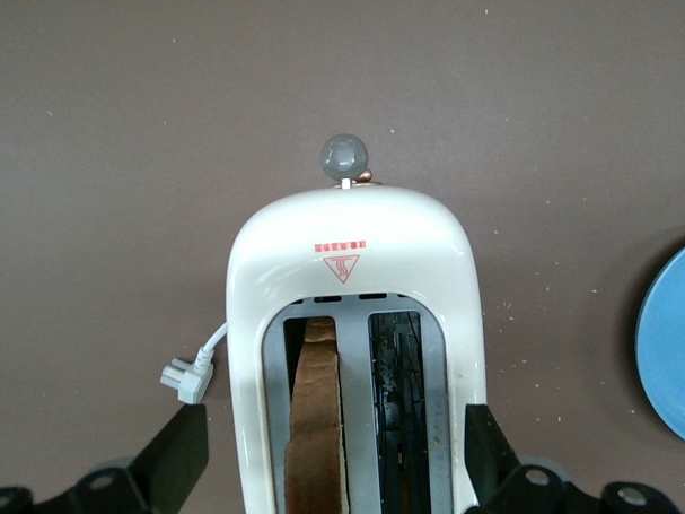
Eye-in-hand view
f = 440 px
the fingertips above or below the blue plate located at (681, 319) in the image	below
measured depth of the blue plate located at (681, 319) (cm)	36.0
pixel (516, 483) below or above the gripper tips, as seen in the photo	below
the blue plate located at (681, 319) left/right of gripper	right
